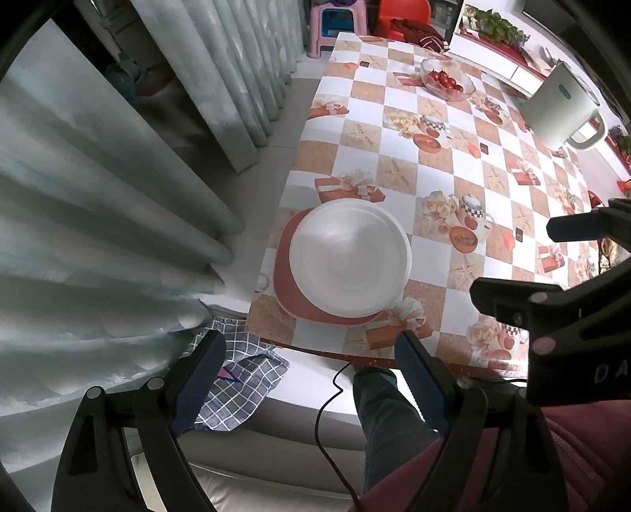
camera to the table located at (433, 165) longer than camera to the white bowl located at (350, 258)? Yes.
